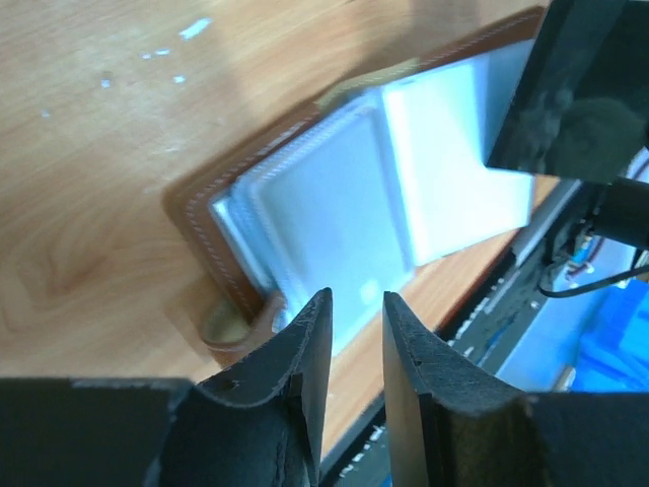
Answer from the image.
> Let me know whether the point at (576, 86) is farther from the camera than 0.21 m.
no
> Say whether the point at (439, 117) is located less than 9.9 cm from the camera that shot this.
no
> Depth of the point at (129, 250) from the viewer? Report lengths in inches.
It's about 4.9 in away.
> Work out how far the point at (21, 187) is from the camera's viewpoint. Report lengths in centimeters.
Looks like 10.3 cm.
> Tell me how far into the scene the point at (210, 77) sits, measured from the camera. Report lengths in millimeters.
That's 123 mm.
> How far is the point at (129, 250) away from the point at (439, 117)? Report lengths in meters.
Roughly 0.117 m.
